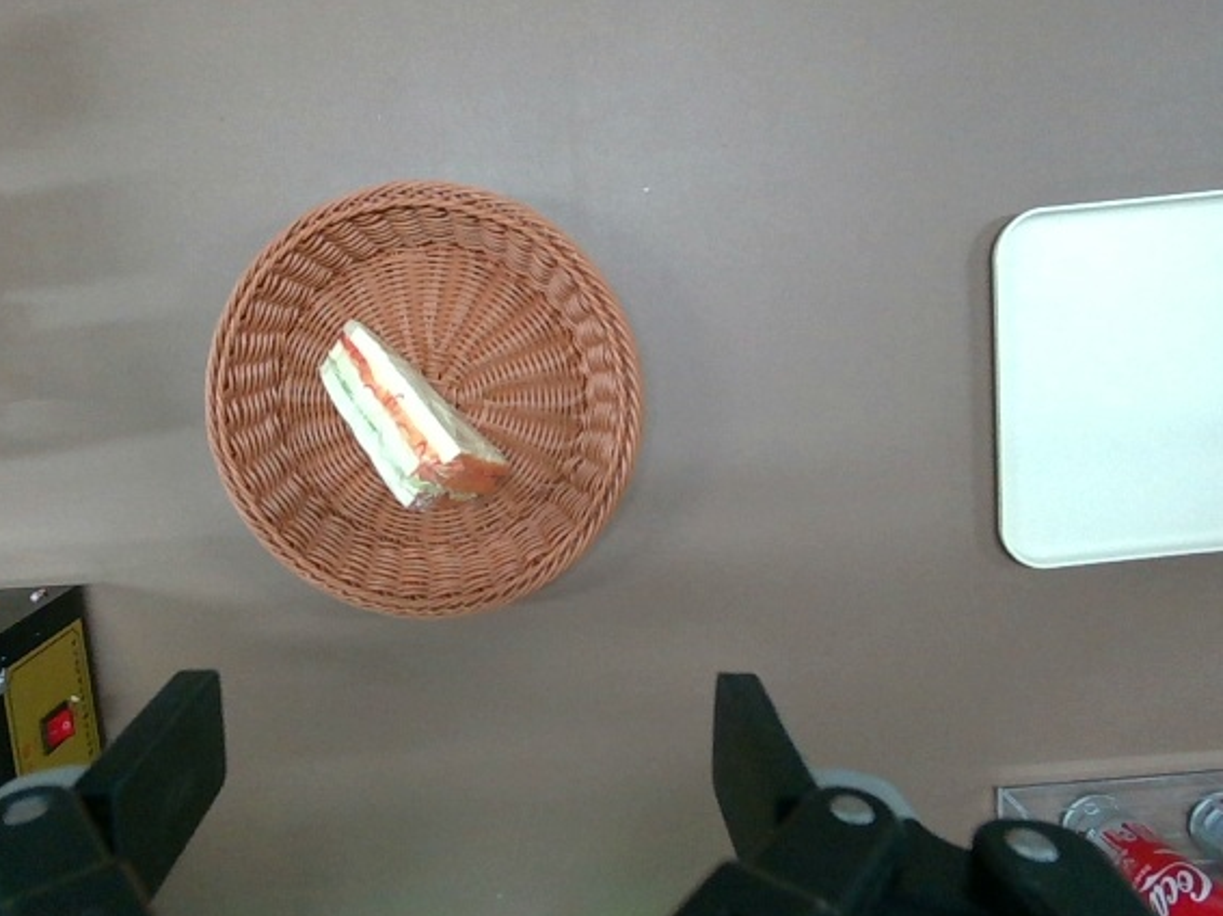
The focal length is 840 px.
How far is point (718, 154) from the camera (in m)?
0.593
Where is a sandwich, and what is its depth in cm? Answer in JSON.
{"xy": [407, 418], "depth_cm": 51.5}
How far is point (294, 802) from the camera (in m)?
0.657
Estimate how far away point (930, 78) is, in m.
0.586
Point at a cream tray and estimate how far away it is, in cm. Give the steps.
Location: (1116, 374)
Endpoints: (1107, 201), (1107, 562)
Size in pixels = 562 - 201 = 361 px
True size ≈ 26.7 cm
Depth = focal length · true size / size in pixels = 840 · 26.7 / 361 = 62.1 cm
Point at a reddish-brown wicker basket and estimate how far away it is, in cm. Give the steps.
Location: (554, 301)
Endpoints: (206, 399), (642, 399)
Size in pixels = 642 - 206 = 436 px
True size ≈ 29.2 cm
Depth = focal length · true size / size in pixels = 840 · 29.2 / 436 = 56.3 cm
